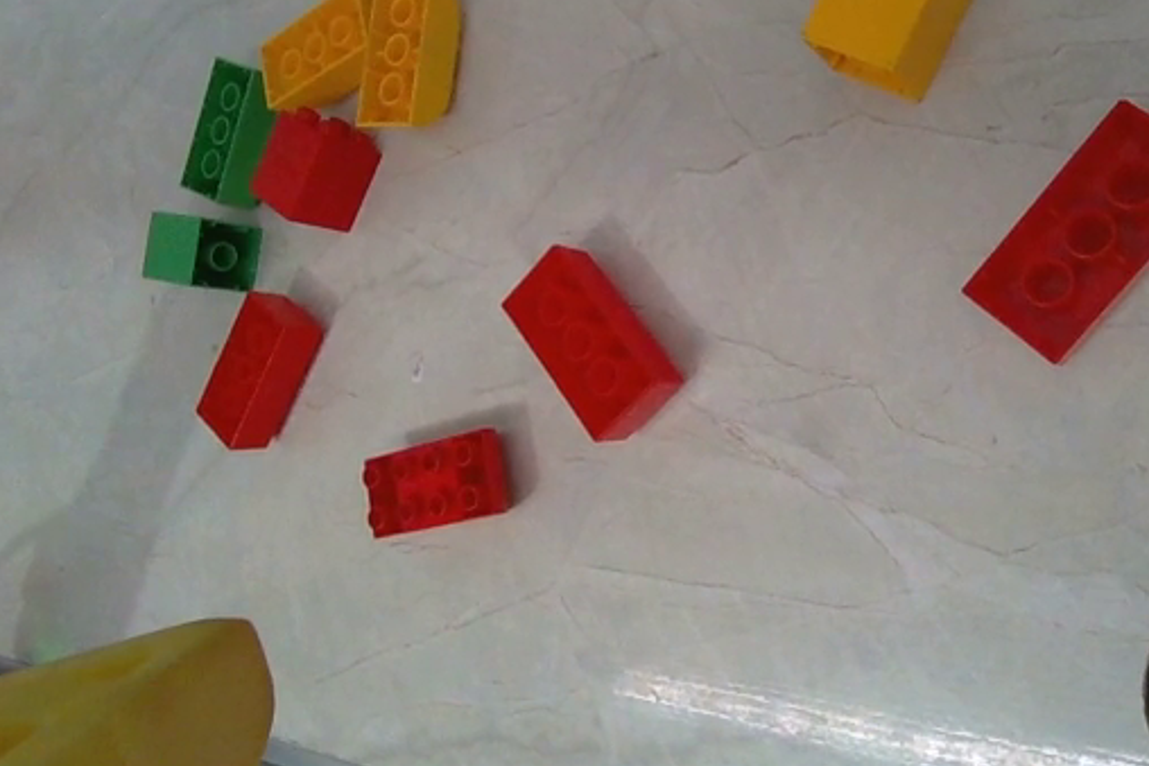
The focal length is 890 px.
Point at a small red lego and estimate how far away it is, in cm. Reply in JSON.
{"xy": [446, 482], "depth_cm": 33.0}
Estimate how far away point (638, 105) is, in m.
0.324
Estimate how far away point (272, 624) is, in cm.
39.8
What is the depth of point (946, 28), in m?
0.263
